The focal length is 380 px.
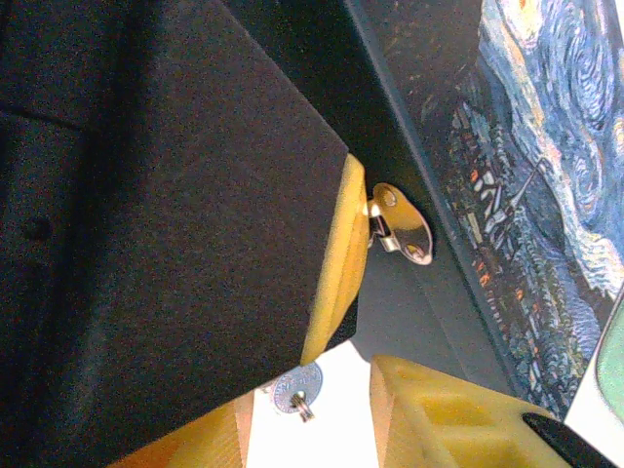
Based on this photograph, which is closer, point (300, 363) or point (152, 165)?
point (152, 165)

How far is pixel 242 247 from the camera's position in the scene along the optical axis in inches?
2.01

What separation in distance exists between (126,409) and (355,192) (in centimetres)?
4.6

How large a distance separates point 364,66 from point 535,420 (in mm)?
74

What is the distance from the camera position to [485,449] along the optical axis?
60 mm

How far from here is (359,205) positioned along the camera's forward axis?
68mm

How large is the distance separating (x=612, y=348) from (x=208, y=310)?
0.36m

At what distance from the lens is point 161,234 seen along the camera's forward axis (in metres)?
0.04

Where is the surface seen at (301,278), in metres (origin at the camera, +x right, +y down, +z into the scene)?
(-0.001, 0.007, 0.061)

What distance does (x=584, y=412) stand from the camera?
309 millimetres

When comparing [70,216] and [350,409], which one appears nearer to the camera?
[70,216]

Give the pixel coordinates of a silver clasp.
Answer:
(405, 222)

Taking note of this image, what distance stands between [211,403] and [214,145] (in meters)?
0.04

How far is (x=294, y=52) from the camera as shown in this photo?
91 mm

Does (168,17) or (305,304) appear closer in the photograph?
(168,17)

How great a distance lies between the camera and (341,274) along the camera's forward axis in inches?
2.62

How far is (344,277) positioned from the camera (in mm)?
69

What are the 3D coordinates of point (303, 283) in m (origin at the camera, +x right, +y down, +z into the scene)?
(-0.001, 0.008, 0.061)
